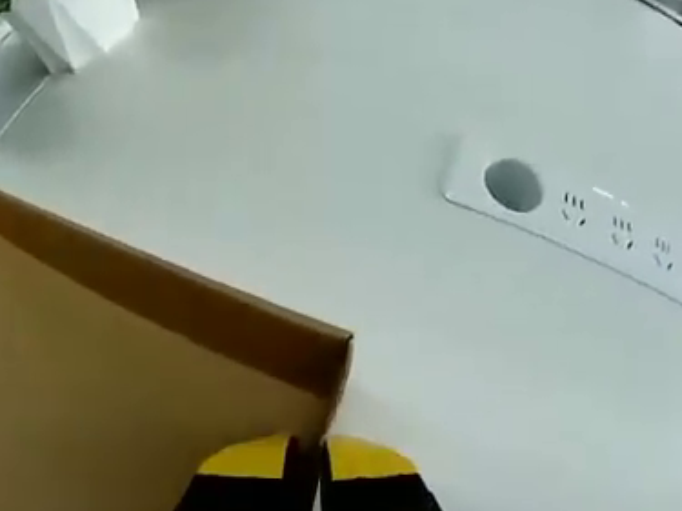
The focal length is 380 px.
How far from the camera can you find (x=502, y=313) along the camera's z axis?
192mm

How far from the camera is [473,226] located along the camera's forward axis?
0.216 meters

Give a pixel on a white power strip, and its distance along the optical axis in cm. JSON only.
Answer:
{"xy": [597, 233], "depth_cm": 21.2}

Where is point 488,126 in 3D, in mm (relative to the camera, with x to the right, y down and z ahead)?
(107, -93, 251)

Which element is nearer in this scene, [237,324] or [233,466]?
[233,466]

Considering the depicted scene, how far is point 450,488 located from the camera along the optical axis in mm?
155

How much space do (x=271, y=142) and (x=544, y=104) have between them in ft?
0.717

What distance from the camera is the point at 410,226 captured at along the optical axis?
21.7cm

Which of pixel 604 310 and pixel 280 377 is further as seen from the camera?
pixel 604 310

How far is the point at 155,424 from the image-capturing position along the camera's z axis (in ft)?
0.471

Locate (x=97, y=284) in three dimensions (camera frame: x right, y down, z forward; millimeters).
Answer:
(-128, 15, 173)

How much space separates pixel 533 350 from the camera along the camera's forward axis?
0.183 metres

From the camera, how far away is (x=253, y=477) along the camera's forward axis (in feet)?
0.267

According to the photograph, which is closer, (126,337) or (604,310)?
(126,337)

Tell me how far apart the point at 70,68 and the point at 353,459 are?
468mm

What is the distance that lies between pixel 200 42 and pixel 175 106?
97 millimetres

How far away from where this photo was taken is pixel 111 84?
298 mm

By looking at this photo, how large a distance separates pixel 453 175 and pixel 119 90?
0.302 meters
